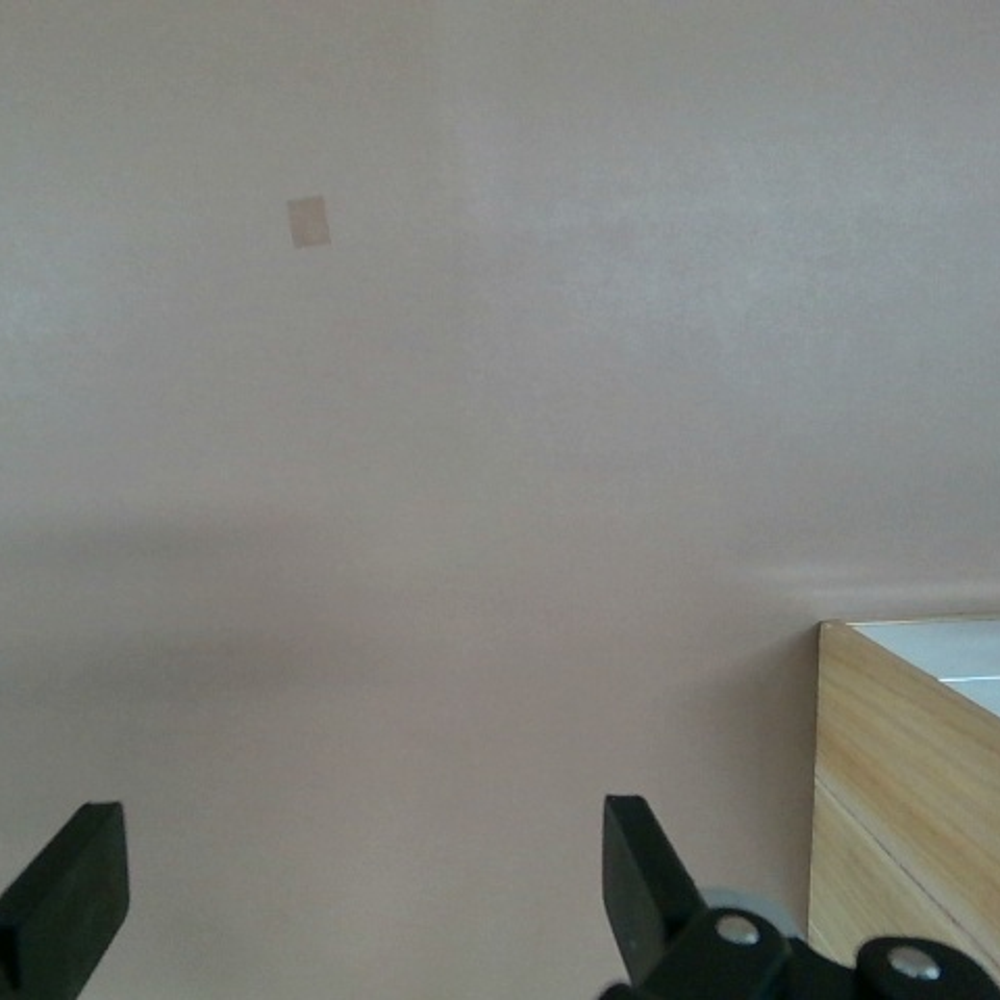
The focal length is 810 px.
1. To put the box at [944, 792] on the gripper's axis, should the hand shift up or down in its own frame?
down
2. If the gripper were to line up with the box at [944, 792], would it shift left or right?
right
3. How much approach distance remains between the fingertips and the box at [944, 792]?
approximately 248 millimetres
